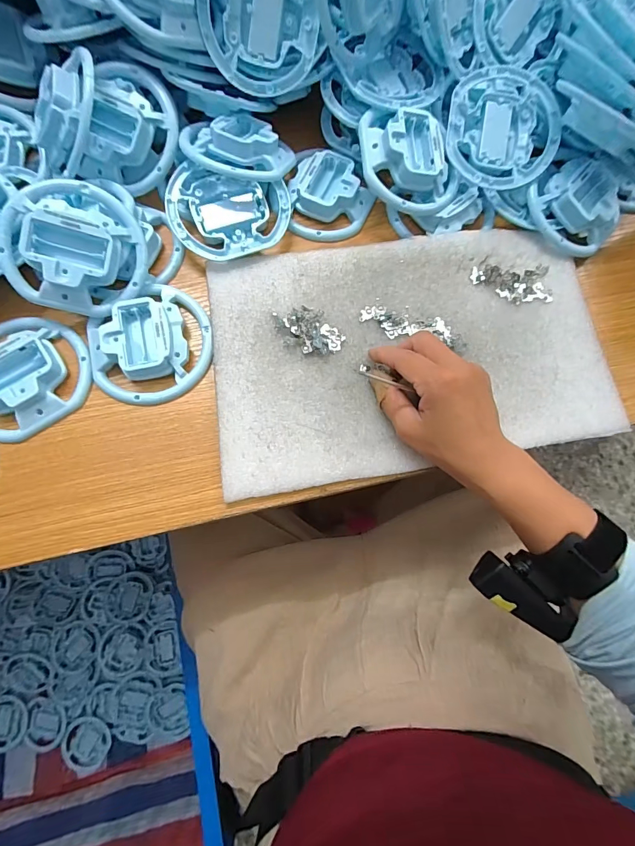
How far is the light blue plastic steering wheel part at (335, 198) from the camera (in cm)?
36.7
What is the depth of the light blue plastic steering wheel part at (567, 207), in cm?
35.5
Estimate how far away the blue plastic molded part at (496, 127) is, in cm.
34.9
